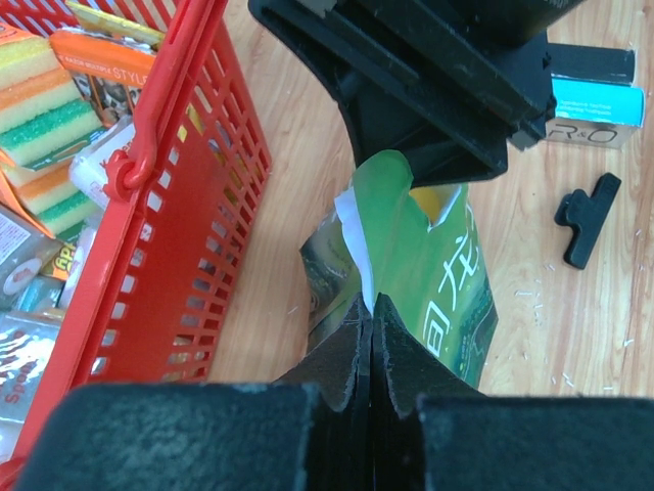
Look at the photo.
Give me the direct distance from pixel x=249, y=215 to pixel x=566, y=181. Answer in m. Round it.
0.32 m
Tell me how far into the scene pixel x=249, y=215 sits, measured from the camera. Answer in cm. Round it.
44 cm
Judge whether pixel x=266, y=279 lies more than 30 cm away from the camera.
yes
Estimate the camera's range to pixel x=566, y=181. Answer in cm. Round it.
42 cm
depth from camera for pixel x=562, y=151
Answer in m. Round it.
0.43 m
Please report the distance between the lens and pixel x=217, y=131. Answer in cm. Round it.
33 cm
